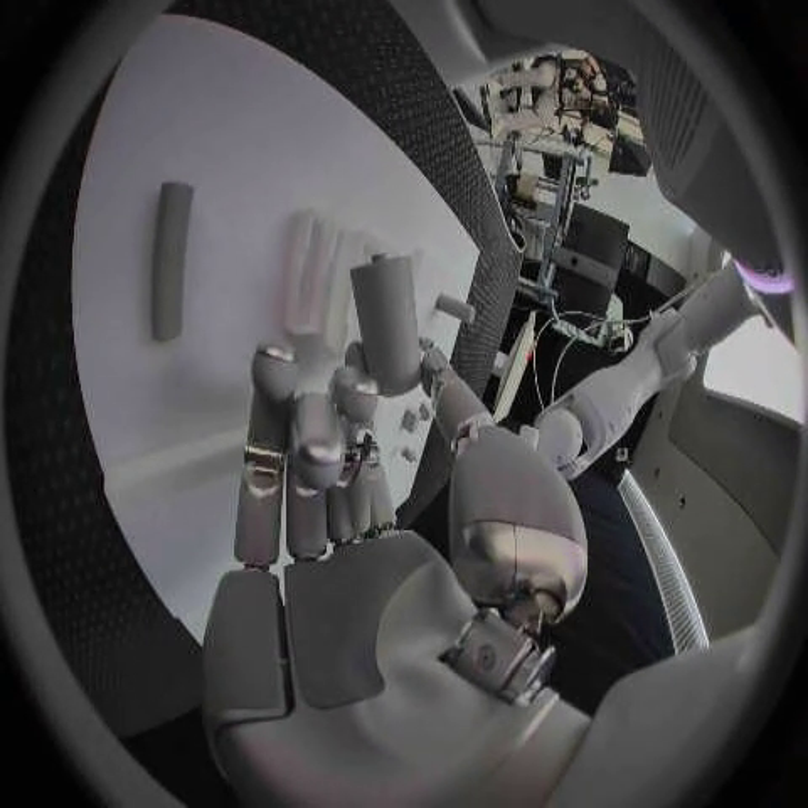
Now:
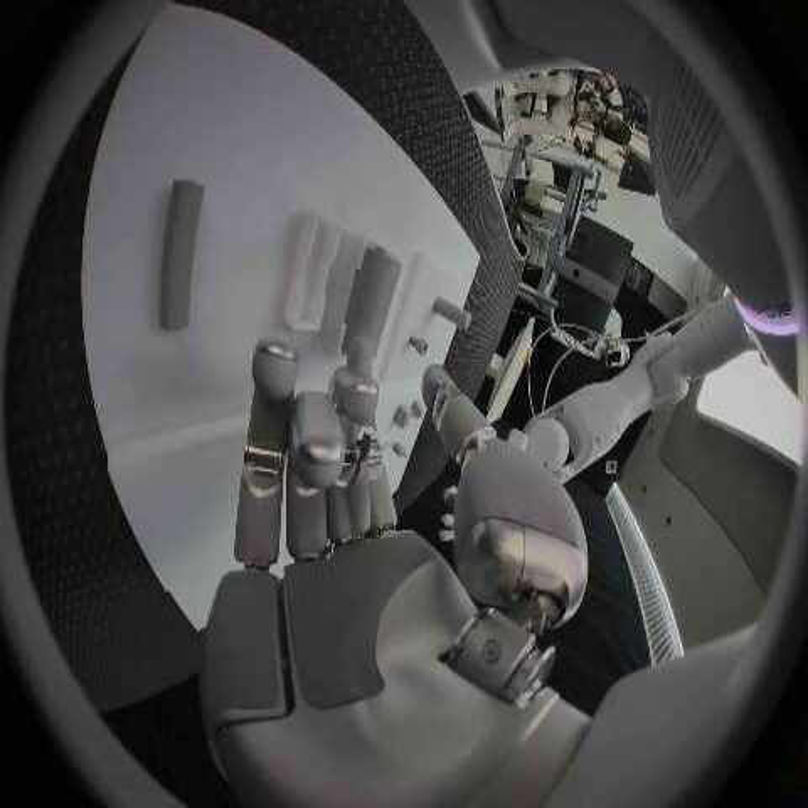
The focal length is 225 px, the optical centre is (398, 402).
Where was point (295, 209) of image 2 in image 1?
[290, 209]
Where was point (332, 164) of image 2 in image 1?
[325, 162]
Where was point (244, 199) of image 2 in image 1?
[237, 201]
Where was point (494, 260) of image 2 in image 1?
[493, 253]
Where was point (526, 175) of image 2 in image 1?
[517, 170]
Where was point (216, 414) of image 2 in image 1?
[217, 428]
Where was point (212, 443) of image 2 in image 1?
[215, 459]
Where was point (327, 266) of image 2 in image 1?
[326, 267]
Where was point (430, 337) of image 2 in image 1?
[434, 335]
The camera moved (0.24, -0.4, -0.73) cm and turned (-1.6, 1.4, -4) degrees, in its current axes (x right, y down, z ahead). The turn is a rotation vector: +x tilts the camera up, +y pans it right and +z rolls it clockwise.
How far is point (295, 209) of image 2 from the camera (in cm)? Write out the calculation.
In image 1: (290, 209)
Lens distortion: too large to triangulate
Estimated depth ≈ 9.9 cm
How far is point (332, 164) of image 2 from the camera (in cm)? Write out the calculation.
In image 1: (325, 162)
Lens distortion: too large to triangulate
Estimated depth ≈ 10.0 cm
